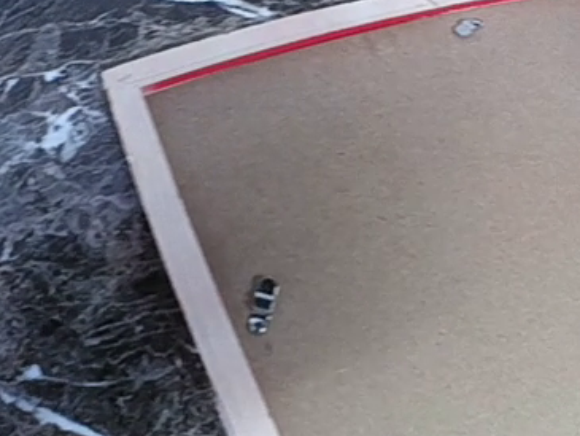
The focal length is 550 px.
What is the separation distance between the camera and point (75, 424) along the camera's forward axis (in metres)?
0.20

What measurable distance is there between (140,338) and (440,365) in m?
0.13

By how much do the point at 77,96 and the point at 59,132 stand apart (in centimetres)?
2.1

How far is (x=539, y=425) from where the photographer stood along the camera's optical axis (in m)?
0.22

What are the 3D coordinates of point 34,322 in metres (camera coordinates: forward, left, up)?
(0.214, 0.110, -0.045)

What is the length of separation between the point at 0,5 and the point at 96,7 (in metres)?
0.06

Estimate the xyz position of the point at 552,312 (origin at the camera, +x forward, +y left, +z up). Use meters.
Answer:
(0.236, -0.124, -0.045)

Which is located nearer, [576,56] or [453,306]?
[453,306]

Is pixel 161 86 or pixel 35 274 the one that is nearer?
pixel 35 274

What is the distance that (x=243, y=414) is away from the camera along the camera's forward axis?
0.678 ft

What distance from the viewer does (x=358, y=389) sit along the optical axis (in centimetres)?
21.5

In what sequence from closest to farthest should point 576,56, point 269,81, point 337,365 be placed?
point 337,365 < point 269,81 < point 576,56

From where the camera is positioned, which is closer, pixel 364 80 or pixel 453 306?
pixel 453 306

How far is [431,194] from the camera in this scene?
9.72 inches

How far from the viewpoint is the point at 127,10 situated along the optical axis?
0.27 metres

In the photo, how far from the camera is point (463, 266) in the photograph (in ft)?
0.78

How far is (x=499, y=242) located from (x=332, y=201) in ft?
0.27

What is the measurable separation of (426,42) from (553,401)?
0.19 meters

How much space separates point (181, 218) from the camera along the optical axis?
232 mm

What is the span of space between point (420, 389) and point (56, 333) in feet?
0.51

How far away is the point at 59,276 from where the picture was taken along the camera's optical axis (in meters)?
0.22

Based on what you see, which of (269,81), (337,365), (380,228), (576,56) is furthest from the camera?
(576,56)

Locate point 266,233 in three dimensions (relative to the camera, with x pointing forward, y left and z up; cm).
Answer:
(23.3, 1.0, -0.6)
